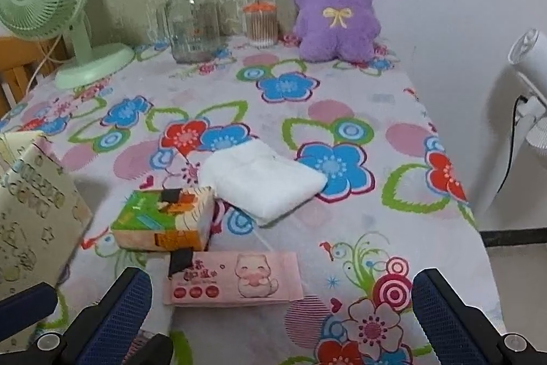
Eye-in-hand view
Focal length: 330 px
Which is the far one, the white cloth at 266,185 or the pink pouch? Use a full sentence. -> Seen from the camera, of the white cloth at 266,185 and the pink pouch the further one is the white cloth.
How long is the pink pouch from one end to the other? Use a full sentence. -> The maximum extent of the pink pouch is roughly 8.8 centimeters.
